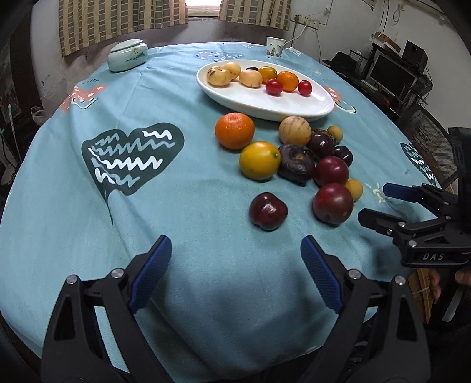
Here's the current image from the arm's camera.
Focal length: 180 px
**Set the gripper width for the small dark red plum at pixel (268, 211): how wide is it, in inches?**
Approx. 1.2 in

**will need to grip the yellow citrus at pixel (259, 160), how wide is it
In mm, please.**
Approx. 38 mm

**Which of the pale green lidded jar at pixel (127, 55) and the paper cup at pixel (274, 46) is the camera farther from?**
The paper cup

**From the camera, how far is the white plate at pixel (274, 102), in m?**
Approx. 0.287 m

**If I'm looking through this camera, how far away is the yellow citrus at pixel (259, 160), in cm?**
Approx. 16.1 cm

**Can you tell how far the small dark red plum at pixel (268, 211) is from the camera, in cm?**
Approx. 14.3 cm

